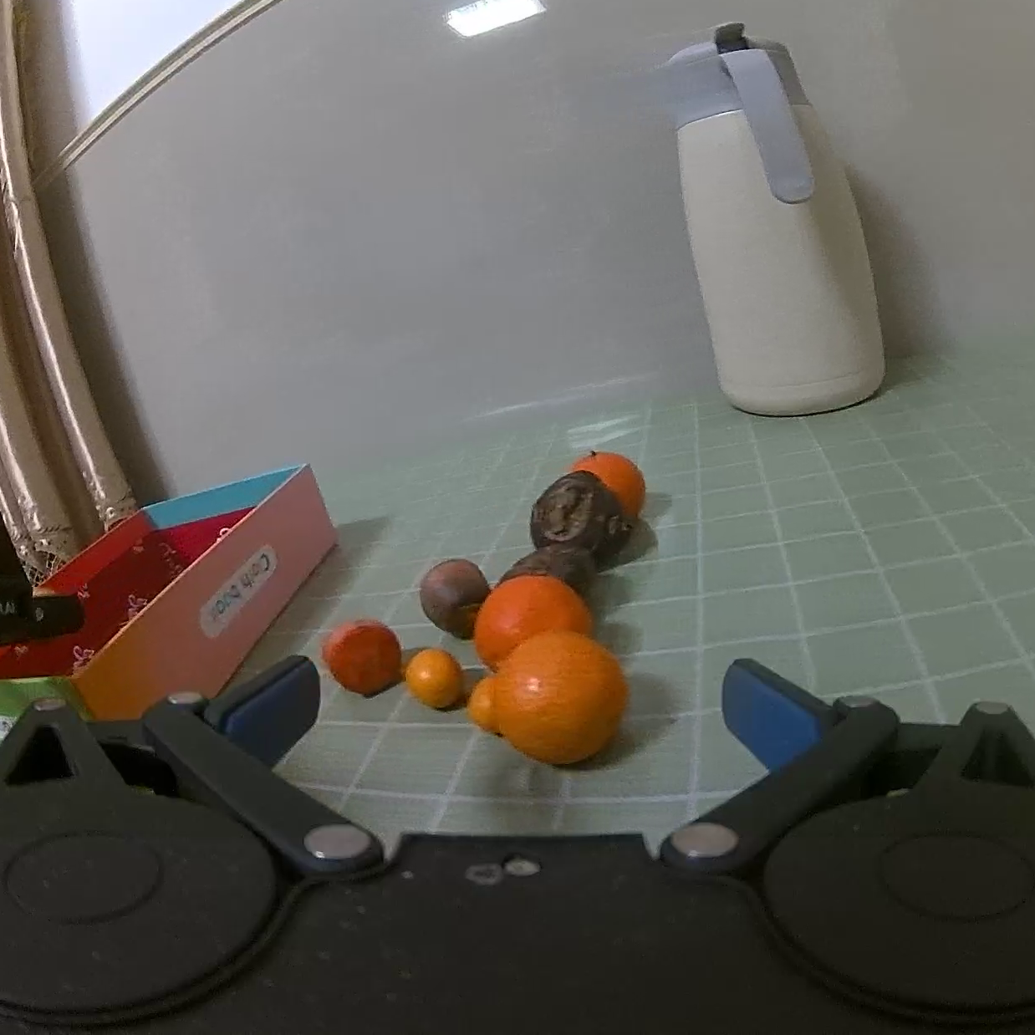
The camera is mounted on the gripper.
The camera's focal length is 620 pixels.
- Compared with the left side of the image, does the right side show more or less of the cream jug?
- More.
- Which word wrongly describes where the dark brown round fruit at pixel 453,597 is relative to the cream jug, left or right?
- Right.
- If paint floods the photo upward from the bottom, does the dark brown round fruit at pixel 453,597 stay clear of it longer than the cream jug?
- No.
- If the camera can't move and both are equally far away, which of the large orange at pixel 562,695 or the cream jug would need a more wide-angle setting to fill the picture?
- The cream jug.
